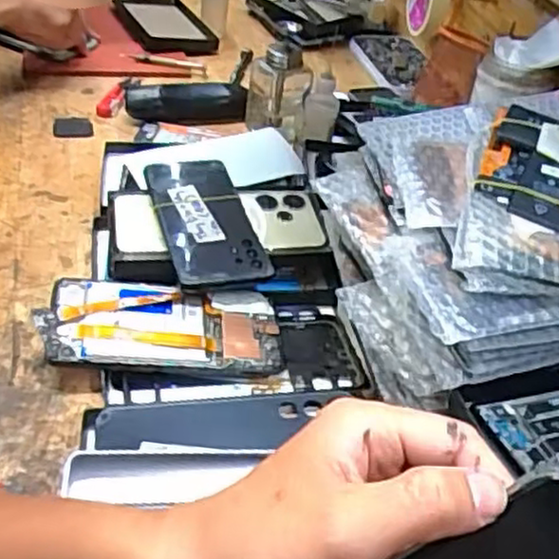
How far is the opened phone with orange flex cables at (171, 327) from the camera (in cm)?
50.7
